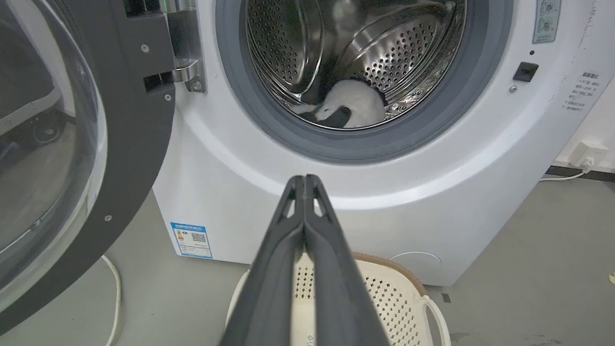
(1) Tell me which of point x=582, y=254 and point x=554, y=203 sits nearer to the lens.
Solution: Point x=582, y=254.
(2) Report the depth value at the shiny perforated steel drum at pixel x=398, y=52.
Solution: 680 millimeters.
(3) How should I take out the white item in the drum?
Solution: Grip it gently from above and lift it clear of the drum's rim before pulling it out.
(4) Would you say point x=432, y=198 or point x=47, y=133 is farther from the camera?
Solution: Point x=432, y=198.
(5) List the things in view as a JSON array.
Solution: ["washing machine", "open round door", "metal drum", "white and dark item", "perforated basket", "gripper", "blue and white label", "white cable"]
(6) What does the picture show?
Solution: A gripper points toward an open front-loading washing machine with a white and dark item in its drum and a pale perforated basket on the floor below.
